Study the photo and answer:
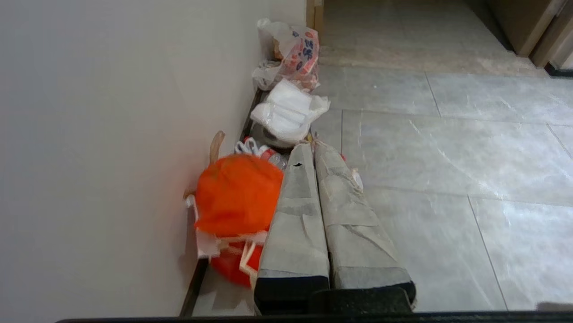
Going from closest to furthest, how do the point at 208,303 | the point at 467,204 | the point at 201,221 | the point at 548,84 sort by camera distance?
the point at 201,221
the point at 208,303
the point at 467,204
the point at 548,84

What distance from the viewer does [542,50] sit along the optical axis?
4.719ft

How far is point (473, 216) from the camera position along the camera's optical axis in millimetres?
882

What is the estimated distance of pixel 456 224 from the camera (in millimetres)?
863

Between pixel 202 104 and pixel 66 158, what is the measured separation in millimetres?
395

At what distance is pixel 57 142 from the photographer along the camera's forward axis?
32.5 centimetres

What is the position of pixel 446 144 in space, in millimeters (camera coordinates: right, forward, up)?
(600, 1094, 81)

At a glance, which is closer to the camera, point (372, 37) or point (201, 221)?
point (201, 221)

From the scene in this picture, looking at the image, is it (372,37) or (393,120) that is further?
(372,37)

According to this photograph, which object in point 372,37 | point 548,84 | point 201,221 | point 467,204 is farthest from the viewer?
point 372,37

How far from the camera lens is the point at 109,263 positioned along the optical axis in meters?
0.43

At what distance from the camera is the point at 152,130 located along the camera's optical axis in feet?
1.67

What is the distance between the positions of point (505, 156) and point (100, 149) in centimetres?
122.7

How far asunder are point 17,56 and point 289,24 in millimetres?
1249

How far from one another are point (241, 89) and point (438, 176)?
74.4 cm

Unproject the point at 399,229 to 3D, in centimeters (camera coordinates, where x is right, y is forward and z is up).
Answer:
(32.9, 85.5, -18.7)

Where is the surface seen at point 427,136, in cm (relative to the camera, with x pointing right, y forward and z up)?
(54.5, 112.7, 11.3)

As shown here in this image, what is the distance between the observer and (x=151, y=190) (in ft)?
1.71

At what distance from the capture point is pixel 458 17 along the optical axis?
1906mm

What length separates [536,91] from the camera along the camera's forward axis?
1318 mm

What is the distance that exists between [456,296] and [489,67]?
1258 mm

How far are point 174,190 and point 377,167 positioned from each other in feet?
2.27

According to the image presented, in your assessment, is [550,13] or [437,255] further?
[550,13]
